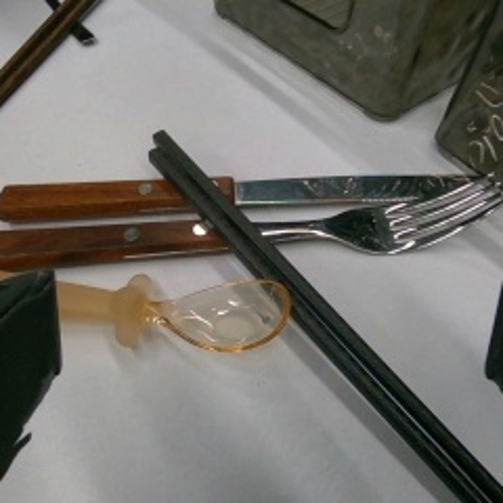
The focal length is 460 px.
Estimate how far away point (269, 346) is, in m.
0.156
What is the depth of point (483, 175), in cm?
19.3
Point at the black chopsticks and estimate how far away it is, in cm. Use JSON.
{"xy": [307, 304], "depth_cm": 15.5}
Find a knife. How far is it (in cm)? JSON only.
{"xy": [116, 200], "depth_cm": 18.4}
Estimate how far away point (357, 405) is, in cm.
14.3
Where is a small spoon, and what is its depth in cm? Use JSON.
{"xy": [128, 304], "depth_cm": 15.2}
